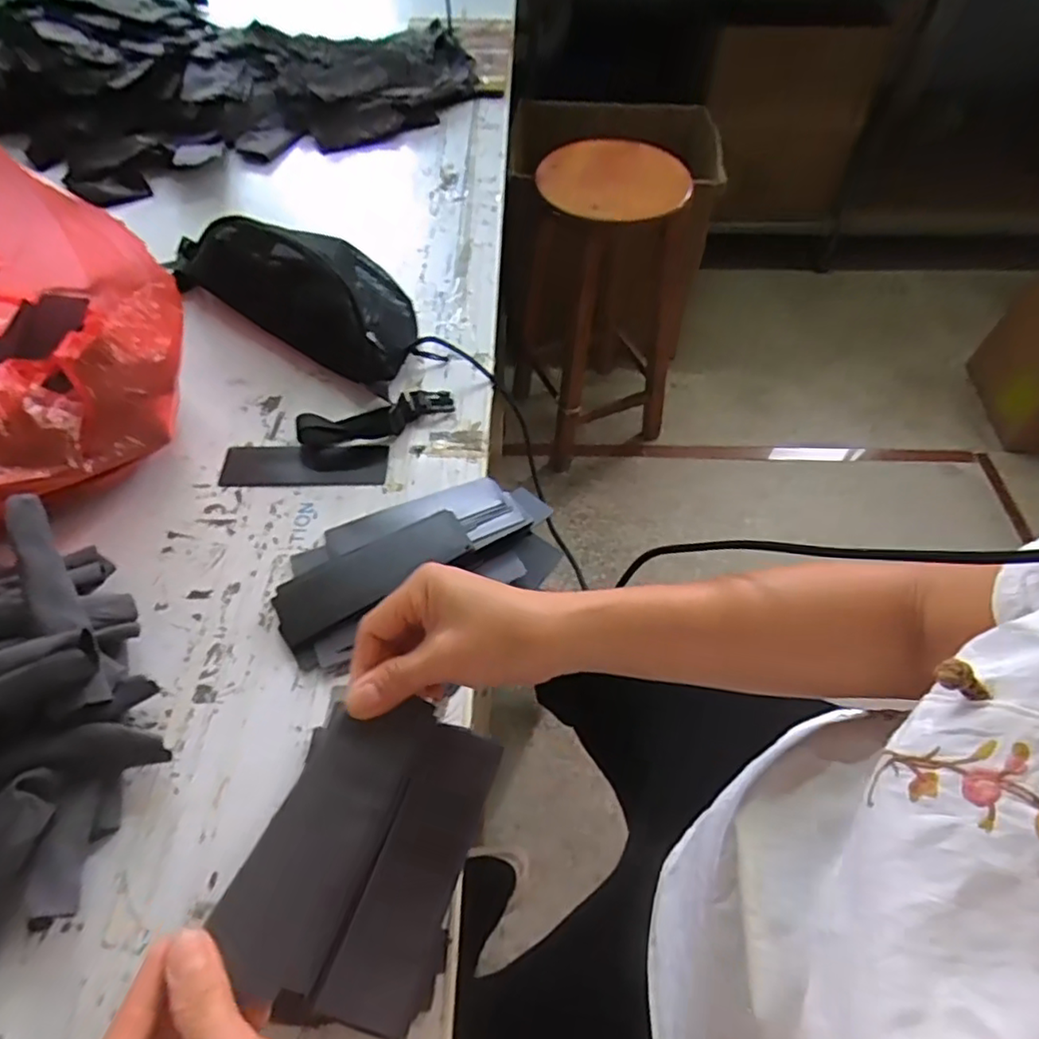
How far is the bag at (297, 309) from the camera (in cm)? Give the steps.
Edges: (182, 239), (406, 360)
True span ~ 26.6 cm
Span in pixels = sqrt((406 - 182)**2 + (360 - 239)**2) = 255 px
Focal length ~ 640 px
Distance = focal length * true span / span in pixels = 640 * 26.6 / 255 = 66.8 cm
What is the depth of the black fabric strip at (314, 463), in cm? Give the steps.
Edges: (221, 467), (388, 466)
True span ~ 15.1 cm
Span in pixels = sqrt((388 - 221)**2 + (467 - 466)**2) = 167 px
Distance = focal length * true span / span in pixels = 640 * 15.1 / 167 = 57.9 cm
